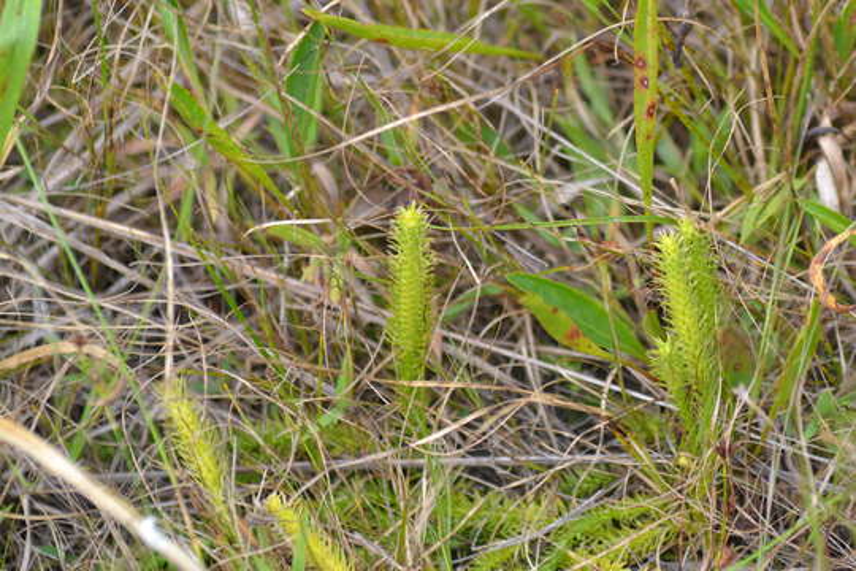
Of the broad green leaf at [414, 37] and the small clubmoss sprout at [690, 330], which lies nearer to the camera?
the small clubmoss sprout

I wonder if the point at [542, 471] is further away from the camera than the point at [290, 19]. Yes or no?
no

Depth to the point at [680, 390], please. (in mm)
406 millimeters

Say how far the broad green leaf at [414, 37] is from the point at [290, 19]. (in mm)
61 millimeters

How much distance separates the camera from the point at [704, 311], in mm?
398 millimeters

